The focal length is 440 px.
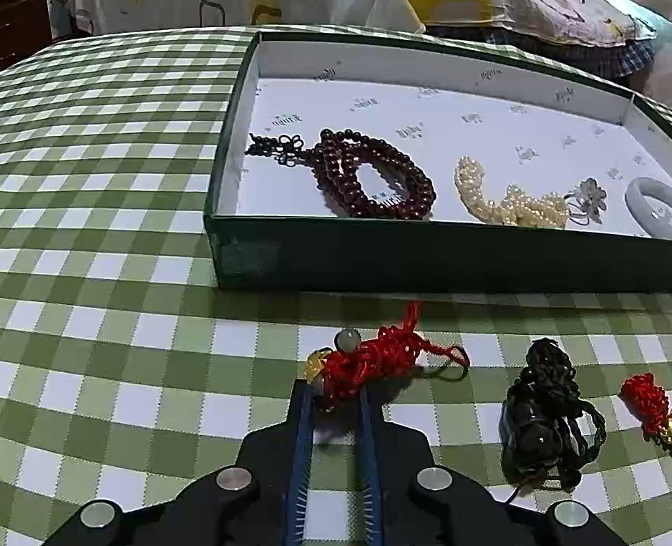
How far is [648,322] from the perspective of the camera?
0.540ft

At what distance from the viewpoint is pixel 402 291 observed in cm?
16.2

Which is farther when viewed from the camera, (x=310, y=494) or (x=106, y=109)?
(x=106, y=109)

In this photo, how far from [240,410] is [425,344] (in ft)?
0.199

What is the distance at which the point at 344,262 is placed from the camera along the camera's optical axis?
0.147m

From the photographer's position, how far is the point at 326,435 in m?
0.122

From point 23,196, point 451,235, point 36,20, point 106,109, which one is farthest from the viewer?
point 36,20

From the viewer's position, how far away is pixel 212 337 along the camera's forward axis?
0.141 m

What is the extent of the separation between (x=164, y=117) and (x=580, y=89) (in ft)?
1.048

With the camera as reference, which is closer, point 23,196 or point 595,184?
point 23,196

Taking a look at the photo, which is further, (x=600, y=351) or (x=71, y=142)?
(x=71, y=142)

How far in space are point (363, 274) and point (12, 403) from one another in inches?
5.13

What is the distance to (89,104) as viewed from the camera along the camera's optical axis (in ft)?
0.847

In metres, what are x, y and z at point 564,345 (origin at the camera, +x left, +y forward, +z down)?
(-0.088, 0.152, 0.027)

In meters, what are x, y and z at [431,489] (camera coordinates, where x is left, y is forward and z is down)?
(-0.017, 0.072, 0.039)

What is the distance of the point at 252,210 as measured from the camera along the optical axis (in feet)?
0.603

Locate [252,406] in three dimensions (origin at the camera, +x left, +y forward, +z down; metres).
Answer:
(0.025, 0.126, 0.040)

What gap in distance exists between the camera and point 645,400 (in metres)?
0.128

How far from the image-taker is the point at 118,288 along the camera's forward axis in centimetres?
15.1

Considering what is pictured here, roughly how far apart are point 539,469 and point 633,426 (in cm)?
5.2

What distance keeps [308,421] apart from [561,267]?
0.117m

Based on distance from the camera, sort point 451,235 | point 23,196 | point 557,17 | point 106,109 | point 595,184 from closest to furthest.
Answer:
1. point 451,235
2. point 23,196
3. point 595,184
4. point 106,109
5. point 557,17

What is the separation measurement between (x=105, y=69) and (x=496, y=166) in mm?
309
